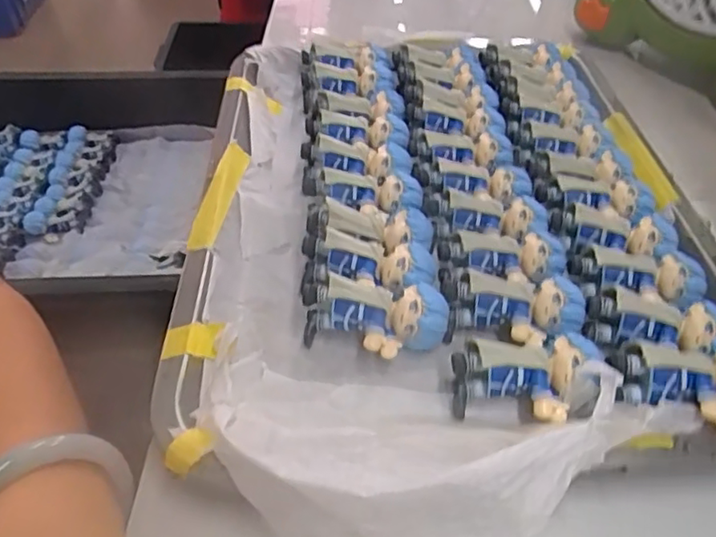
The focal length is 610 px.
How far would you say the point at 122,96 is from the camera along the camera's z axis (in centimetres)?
87.2

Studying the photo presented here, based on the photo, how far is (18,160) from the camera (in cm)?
82.7

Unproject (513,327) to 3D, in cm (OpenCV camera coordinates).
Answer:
(6.6, 2.5, 25.4)

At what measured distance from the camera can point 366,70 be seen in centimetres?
41.2

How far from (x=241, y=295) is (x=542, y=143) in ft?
0.628

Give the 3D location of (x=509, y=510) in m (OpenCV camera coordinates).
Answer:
(0.047, 0.074, 0.185)

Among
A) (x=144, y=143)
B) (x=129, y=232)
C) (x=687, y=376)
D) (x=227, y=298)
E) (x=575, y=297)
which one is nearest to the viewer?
(x=687, y=376)

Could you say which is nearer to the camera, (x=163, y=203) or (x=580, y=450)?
(x=580, y=450)

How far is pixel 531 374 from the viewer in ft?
0.780

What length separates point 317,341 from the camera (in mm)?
279

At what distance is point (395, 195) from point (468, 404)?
0.398 feet

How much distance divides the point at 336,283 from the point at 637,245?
0.492 feet

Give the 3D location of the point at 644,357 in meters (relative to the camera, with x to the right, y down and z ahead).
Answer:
(0.112, 0.035, 0.233)

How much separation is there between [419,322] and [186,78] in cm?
70.6

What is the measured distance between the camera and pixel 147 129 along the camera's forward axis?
34.68 inches

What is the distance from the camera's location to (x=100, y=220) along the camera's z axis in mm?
768

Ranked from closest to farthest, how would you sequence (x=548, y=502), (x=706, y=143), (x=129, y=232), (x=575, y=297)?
(x=548, y=502), (x=575, y=297), (x=706, y=143), (x=129, y=232)

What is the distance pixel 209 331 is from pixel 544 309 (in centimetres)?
14.3

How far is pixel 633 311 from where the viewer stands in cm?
25.3

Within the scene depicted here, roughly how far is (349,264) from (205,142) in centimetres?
65.9

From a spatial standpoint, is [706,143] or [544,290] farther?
[706,143]

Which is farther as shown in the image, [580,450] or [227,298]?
[227,298]

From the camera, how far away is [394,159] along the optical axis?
343mm
